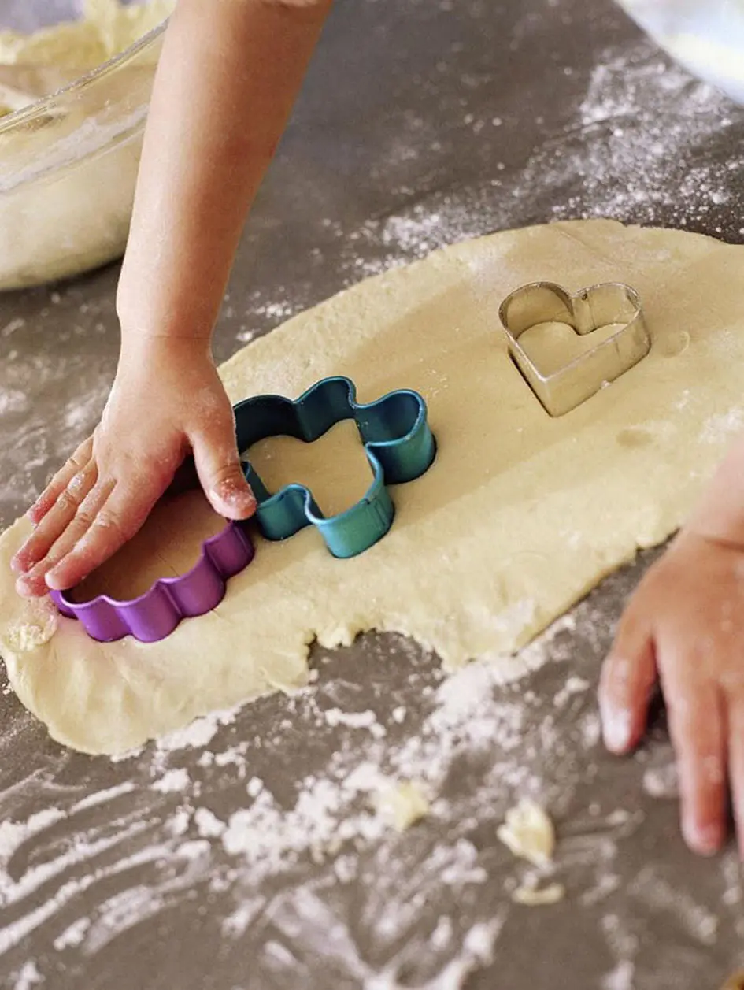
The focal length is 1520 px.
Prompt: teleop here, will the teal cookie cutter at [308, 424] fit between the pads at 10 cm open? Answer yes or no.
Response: yes

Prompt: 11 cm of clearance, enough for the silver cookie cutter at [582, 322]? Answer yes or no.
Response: yes

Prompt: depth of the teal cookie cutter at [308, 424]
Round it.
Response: approximately 57 cm

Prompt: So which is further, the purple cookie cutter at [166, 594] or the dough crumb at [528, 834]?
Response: the purple cookie cutter

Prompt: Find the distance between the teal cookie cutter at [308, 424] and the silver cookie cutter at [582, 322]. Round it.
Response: approximately 11 cm

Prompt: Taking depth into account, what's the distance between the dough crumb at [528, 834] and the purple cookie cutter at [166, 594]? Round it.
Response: approximately 15 cm

